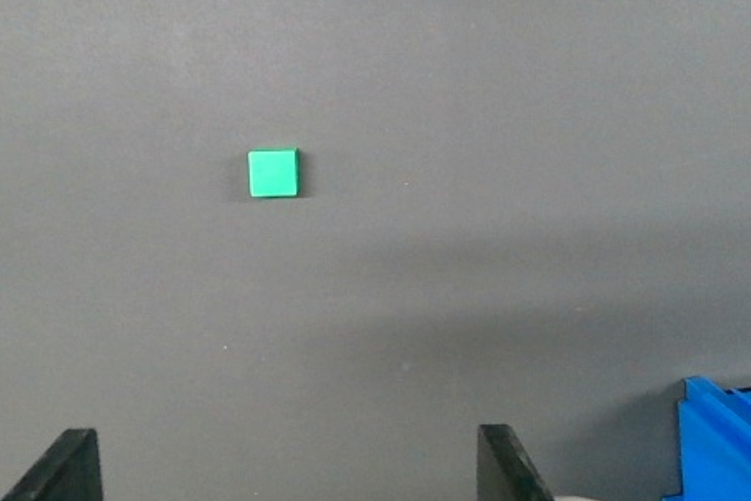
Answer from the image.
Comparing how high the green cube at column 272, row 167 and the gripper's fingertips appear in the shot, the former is higher.
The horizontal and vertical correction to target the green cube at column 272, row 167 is 4 cm left and 8 cm up.
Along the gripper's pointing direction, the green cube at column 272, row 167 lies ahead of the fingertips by 35 cm.
